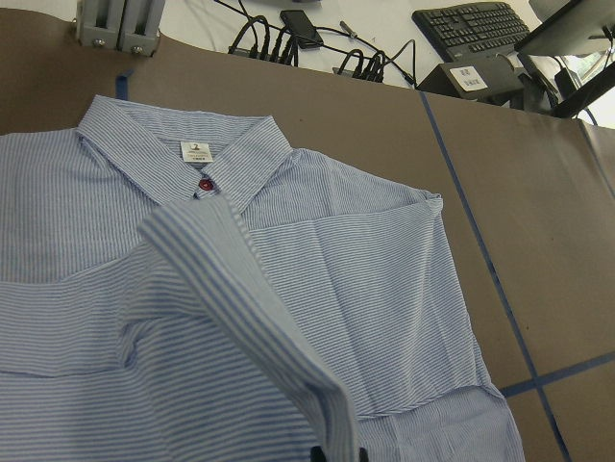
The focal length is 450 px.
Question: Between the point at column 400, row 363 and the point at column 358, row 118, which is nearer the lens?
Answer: The point at column 400, row 363

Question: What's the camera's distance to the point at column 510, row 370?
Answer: 47.6 cm

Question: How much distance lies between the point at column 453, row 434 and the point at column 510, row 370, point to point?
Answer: 11.8 cm

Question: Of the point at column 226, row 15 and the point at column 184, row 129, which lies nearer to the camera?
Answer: The point at column 184, row 129

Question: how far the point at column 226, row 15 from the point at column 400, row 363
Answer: 55.6 cm

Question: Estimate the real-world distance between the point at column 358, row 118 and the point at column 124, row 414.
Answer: 40.2 cm

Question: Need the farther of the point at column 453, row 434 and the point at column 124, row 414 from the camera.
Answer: The point at column 453, row 434

